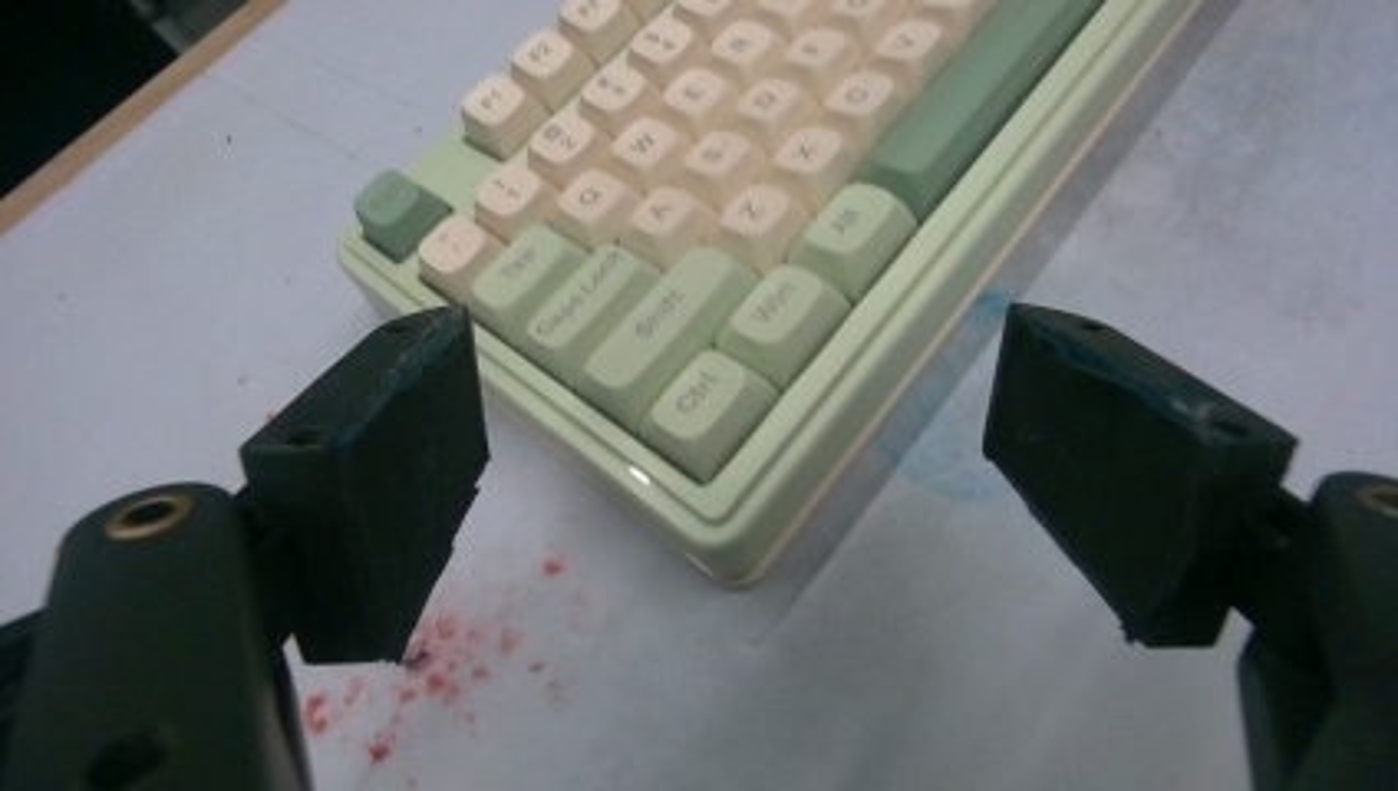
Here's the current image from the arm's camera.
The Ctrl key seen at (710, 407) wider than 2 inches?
Nope.
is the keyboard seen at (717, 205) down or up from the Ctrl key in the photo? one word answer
Up.
